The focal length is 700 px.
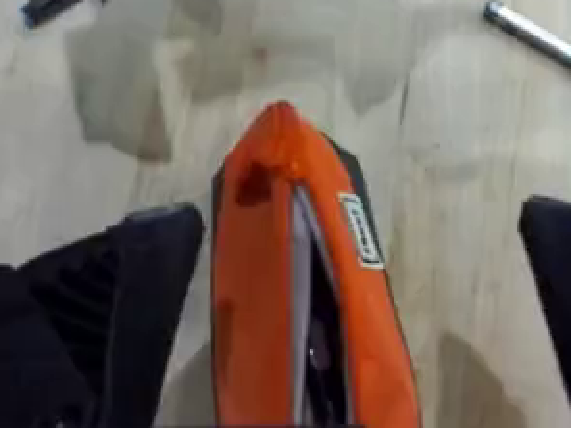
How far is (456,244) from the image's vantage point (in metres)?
0.368

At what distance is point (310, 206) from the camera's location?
273 mm

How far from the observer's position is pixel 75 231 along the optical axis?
1.204 ft

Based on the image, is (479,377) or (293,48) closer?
(479,377)

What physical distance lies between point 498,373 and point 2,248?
25.5 centimetres

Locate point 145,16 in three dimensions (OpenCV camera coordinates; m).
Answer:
(-0.077, -0.110, 0.395)

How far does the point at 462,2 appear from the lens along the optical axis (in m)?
0.401

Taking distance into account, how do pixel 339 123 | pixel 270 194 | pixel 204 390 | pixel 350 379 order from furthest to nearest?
1. pixel 339 123
2. pixel 204 390
3. pixel 270 194
4. pixel 350 379

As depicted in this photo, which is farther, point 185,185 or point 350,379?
point 185,185

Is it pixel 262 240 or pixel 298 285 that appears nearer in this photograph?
pixel 298 285

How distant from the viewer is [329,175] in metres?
0.308

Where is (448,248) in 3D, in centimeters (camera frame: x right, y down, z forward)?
(8.7, 1.8, 36.8)

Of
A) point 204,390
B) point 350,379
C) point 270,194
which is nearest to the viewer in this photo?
point 350,379

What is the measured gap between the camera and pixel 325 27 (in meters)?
0.396

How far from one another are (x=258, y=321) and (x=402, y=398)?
0.062 meters

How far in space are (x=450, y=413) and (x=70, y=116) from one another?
249mm

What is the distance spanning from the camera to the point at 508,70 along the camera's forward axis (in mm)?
392

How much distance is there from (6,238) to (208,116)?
0.384 ft

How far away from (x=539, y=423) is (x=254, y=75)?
0.771ft

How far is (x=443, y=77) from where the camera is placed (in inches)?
15.36

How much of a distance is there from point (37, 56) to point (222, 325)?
0.188m

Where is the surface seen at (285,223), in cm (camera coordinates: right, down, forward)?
(0.0, 0.4, 27.5)

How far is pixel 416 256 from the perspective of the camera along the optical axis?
36.7 cm
